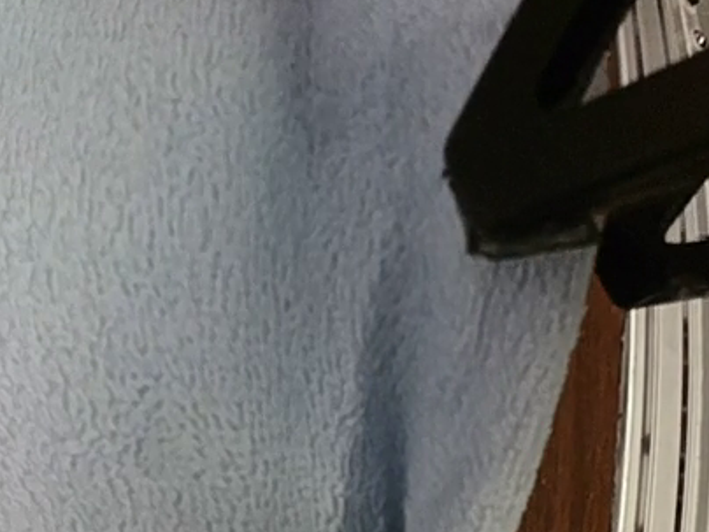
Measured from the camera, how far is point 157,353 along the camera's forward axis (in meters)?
0.07

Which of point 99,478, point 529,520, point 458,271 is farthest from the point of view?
point 529,520

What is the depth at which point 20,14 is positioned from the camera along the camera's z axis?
0.07 meters

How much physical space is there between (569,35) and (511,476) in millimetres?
61

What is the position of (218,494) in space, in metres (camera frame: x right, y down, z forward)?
(-0.019, 0.030, 0.074)

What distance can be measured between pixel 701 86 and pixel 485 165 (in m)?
0.03

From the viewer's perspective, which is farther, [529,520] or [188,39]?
[529,520]

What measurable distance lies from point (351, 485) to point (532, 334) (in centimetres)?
3.6

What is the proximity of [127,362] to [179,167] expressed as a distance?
28mm

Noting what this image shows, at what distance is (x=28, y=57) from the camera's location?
0.231 ft

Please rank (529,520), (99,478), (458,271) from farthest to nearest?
(529,520), (458,271), (99,478)

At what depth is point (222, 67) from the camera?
0.09m

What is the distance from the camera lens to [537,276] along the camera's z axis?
86 millimetres

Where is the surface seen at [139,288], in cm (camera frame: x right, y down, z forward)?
(-2.8, 0.3, 7.4)

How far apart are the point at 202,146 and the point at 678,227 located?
0.18 metres

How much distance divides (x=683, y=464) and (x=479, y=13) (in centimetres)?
16.2

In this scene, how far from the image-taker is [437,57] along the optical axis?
3.96 inches

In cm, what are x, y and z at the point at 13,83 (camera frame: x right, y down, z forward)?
(-4.7, -2.5, 6.9)

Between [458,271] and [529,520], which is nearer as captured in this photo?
[458,271]

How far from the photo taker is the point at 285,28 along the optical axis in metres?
0.09

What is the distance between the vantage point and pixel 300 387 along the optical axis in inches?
3.34

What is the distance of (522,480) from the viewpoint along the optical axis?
8.2 cm

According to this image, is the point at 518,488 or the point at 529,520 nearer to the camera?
the point at 518,488
